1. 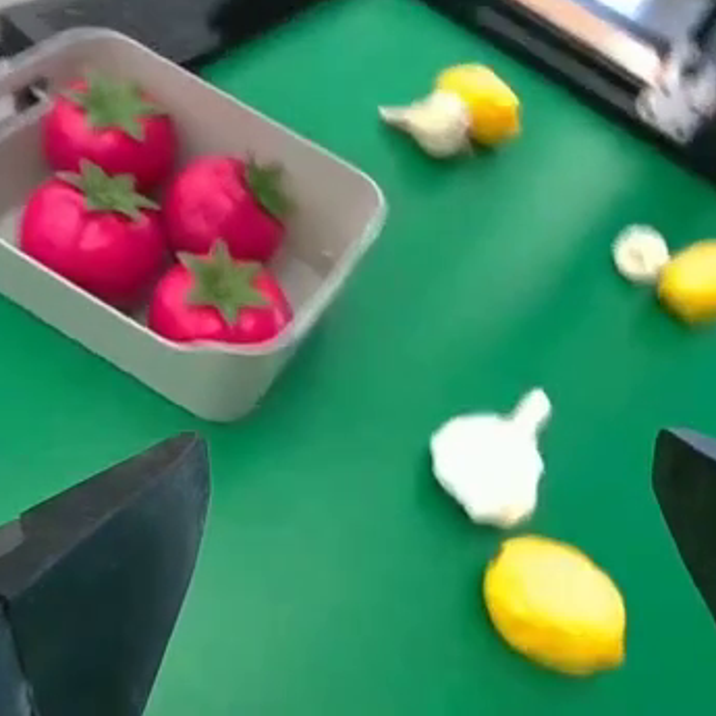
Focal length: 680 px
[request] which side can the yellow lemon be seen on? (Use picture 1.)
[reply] Right
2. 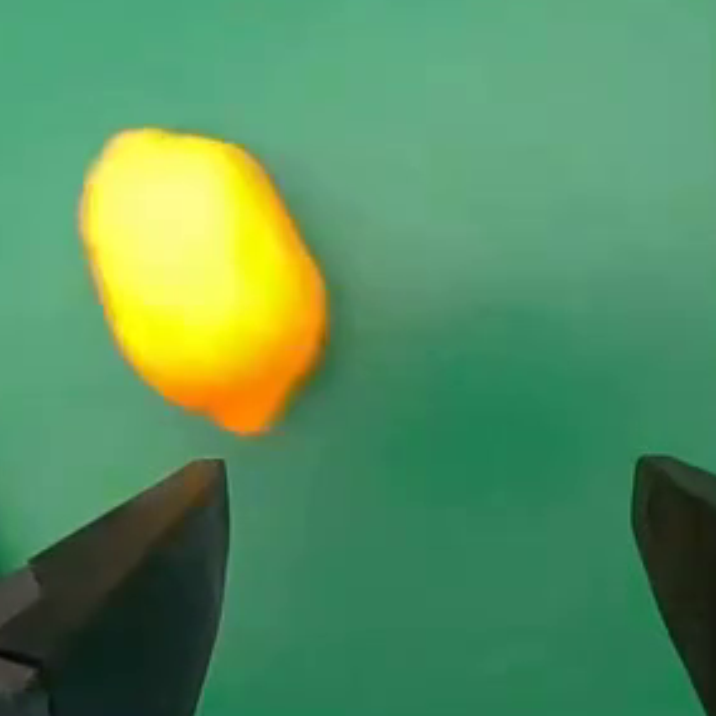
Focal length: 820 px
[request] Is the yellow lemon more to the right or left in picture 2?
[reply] Left
